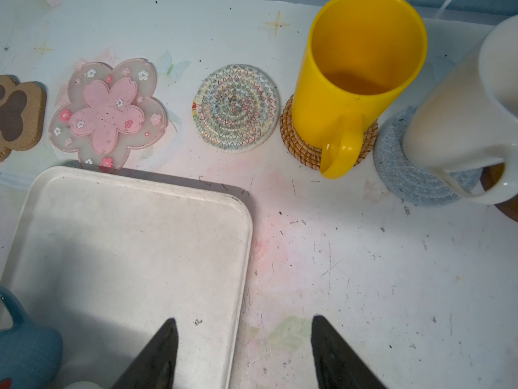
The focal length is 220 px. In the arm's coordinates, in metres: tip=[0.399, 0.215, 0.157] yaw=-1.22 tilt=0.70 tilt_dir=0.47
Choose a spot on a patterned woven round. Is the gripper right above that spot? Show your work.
Patterned woven round: pixel (235, 110)
Going straight down, the gripper lands at: (253, 285)
Gap right in the picture ≈ -0.017 m
Gap up in the picture ≈ 0.189 m
Picture right, in the arm's axes = (cos(yaw), sin(yaw)) = (cos(-1.22), sin(-1.22)) = (0.344, -0.939)
Picture up, in the arm's axes = (-sin(yaw), cos(yaw)) = (0.939, 0.344)
Move = gap right × picture right + gap up × picture up = -0.017 × (0.344, -0.939) + 0.189 × (0.939, 0.344) = (0.172, 0.081) m
Goal = tip + move = (0.399, 0.215) + (0.172, 0.081) = (0.571, 0.296) m
Length of the move = √(0.172² + 0.081²) = 0.190 m
Lined up (within 0.02 m)? 0.190 ≥ 0.02, so no
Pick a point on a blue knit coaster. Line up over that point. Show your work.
Blue knit coaster: pixel (408, 181)
Going straight down, the gripper lands at: (253, 285)
Gap right in the picture ≈ 0.166 m
Gap up in the picture ≈ 0.099 m
Picture right, in the arm's axes = (cos(yaw), sin(yaw)) = (cos(-1.22), sin(-1.22)) = (0.344, -0.939)
Picture up, in the arm's axes = (-sin(yaw), cos(yaw)) = (0.939, 0.344)
Move = gap right × picture right + gap up × picture up = 0.166 × (0.344, -0.939) + 0.099 × (0.939, 0.344) = (0.150, -0.122) m
Goal = tip + move = (0.399, 0.215) + (0.150, -0.122) = (0.549, 0.093) m
Length of the move = √(0.150² + (-0.122)²) = 0.193 m
Lined up before the move (within 0.02 m)? 0.193 ≥ 0.02, so no
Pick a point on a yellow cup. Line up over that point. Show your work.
Yellow cup: pixel (365, 54)
Going straight down, the gripper lands at: (253, 285)
Gap right in the picture ≈ 0.108 m
Gap up in the picture ≈ 0.194 m
Picture right, in the arm's axes = (cos(yaw), sin(yaw)) = (cos(-1.22), sin(-1.22)) = (0.344, -0.939)
Picture up, in the arm's axes = (-sin(yaw), cos(yaw)) = (0.939, 0.344)
Move = gap right × picture right + gap up × picture up = 0.108 × (0.344, -0.939) + 0.194 × (0.939, 0.344) = (0.219, -0.035) m
Goal = tip + move = (0.399, 0.215) + (0.219, -0.035) = (0.618, 0.180) m
Length of the move = √(0.219² + (-0.035)²) = 0.222 m
Lined up before the move (within 0.02 m)? 0.222 ≥ 0.02, so no
